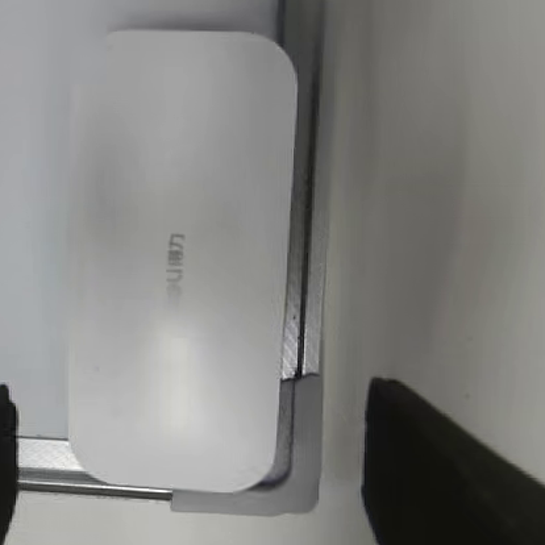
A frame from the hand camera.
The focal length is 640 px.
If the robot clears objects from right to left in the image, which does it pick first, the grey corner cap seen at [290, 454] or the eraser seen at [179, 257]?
the grey corner cap

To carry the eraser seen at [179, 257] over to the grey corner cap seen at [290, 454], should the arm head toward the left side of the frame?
no

